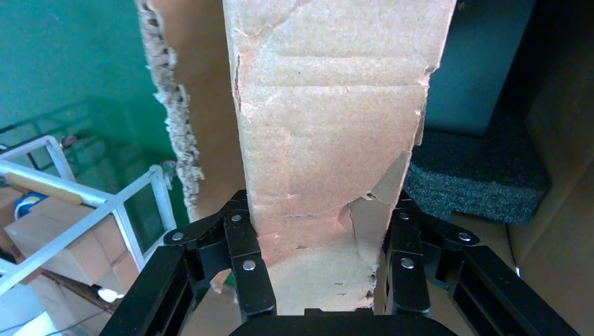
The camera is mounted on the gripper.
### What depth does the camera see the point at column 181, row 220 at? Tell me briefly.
I'd estimate 1721 mm.

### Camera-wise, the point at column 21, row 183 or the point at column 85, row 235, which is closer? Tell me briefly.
It looks like the point at column 85, row 235 is nearer.

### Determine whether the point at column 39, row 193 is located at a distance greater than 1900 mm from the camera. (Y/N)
N.

